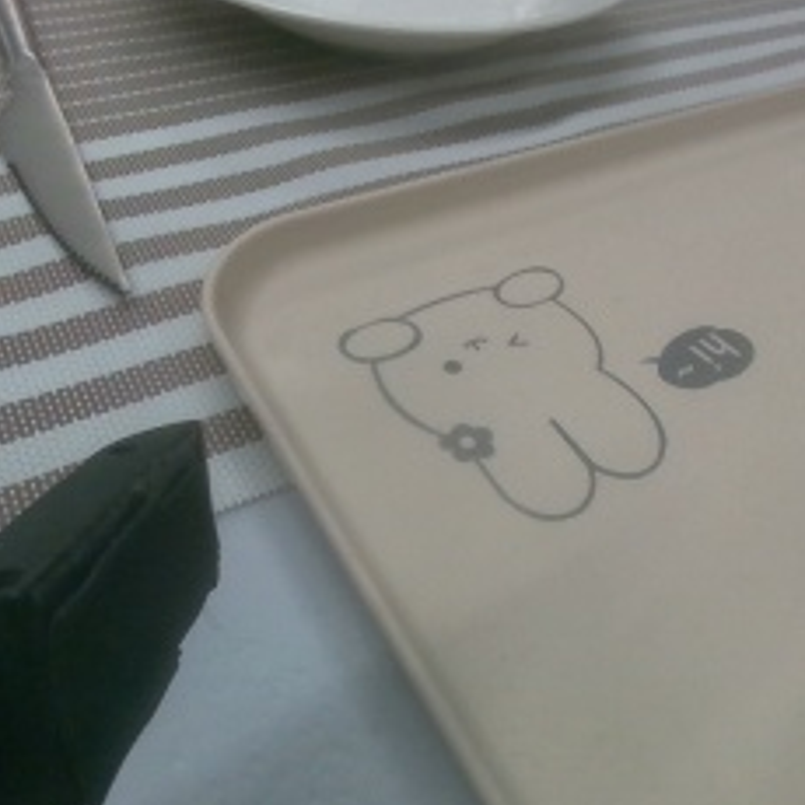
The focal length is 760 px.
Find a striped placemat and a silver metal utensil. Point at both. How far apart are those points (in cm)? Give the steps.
Striped placemat: pixel (239, 124), depth: about 25.3 cm
Silver metal utensil: pixel (36, 138), depth: about 23.5 cm
Offset across the image: about 6.0 cm
Depth offset = 25.3 - 23.5 = 1.8 cm
Straight-line distance = sqrt(offset across the image^2 + depth offset^2) = sqrt(6.0^2 + 1.8^2) = 6.3 cm
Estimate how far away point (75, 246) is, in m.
0.204
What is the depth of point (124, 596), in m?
0.073
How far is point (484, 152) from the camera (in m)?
0.258
